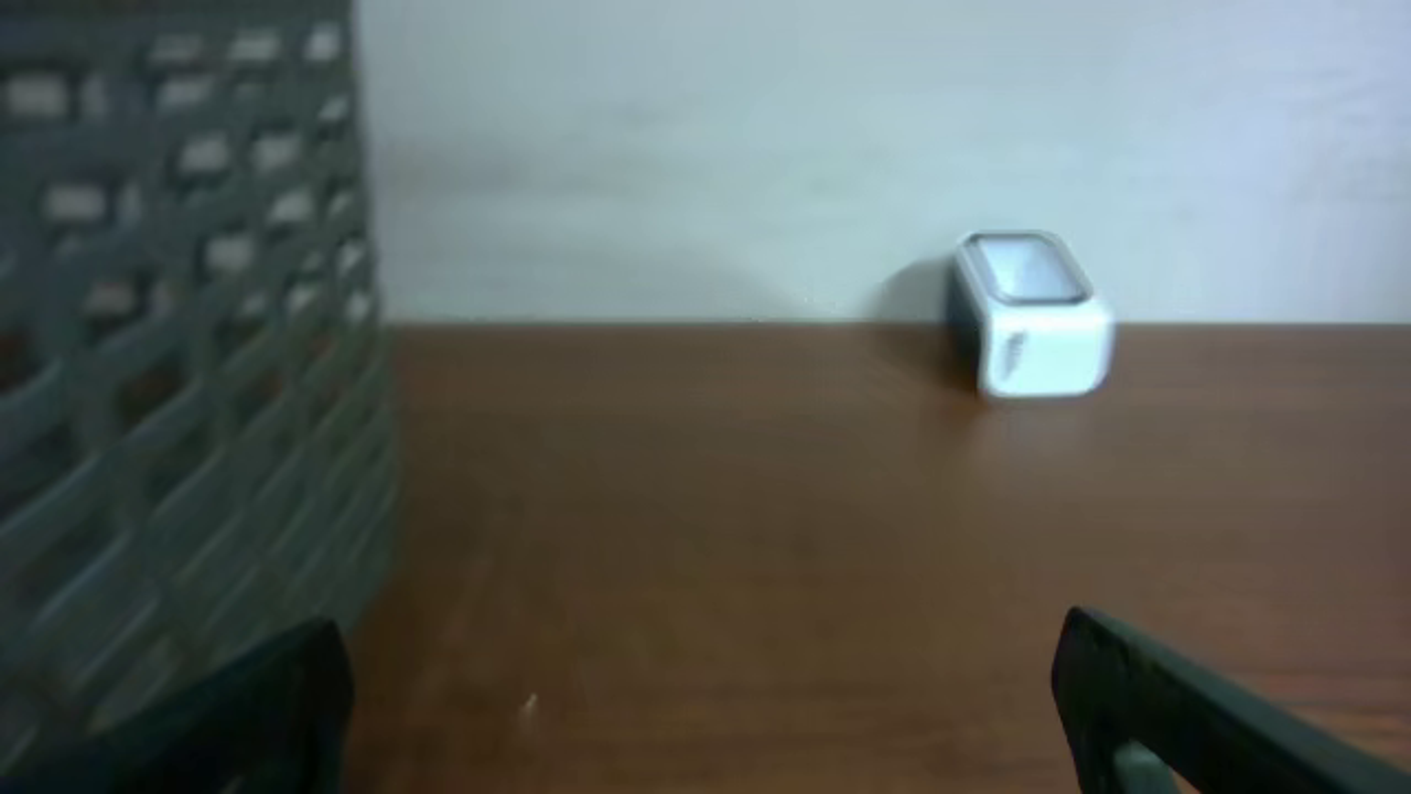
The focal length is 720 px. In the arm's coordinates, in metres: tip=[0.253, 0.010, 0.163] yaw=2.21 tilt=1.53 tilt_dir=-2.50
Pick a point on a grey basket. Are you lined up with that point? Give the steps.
Grey basket: pixel (199, 466)
Where the gripper would land if lowered straight down: below the picture
Offset right in the picture ~ -0.133 m
Offset up in the picture ~ 0.086 m
Picture right, in the arm's axes = (cos(yaw), sin(yaw)) = (cos(2.21), sin(2.21)) = (-0.597, 0.803)
Picture up, in the arm's axes = (-sin(yaw), cos(yaw)) = (-0.803, -0.597)
Move = offset right * picture right + offset up * picture up = -0.133 * (-0.597, 0.803) + 0.086 * (-0.803, -0.597) = (0.010, -0.158) m
Goal = tip + move = (0.253, 0.010) + (0.010, -0.158) = (0.263, -0.148) m
Distance to move = sqrt(0.010**2 + (-0.158)**2) = 0.158 m
Lined up (within 0.02 m)? 0.158 >= 0.02, so no
